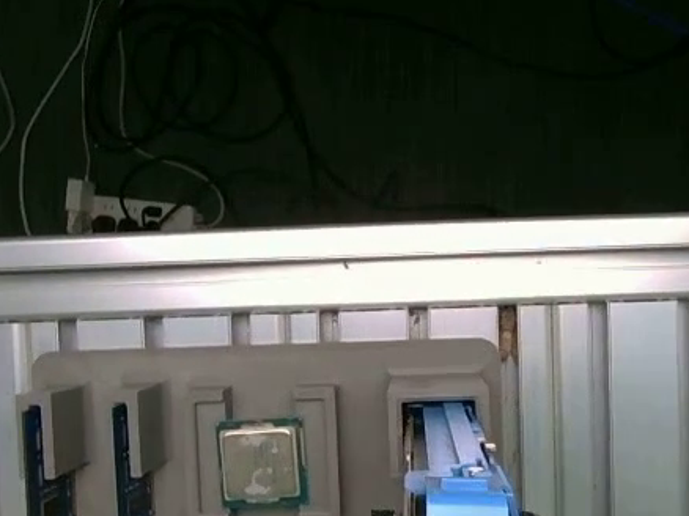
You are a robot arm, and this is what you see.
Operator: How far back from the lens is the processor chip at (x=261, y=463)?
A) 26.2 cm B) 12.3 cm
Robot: A)
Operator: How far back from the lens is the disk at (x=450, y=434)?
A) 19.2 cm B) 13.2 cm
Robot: A)
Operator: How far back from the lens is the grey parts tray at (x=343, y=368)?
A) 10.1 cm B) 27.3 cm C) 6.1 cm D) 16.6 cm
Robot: B)
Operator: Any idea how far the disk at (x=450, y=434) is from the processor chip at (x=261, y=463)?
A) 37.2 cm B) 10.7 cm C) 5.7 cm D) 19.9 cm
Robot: B)
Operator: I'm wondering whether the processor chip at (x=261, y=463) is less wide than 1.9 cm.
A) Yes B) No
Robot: B)
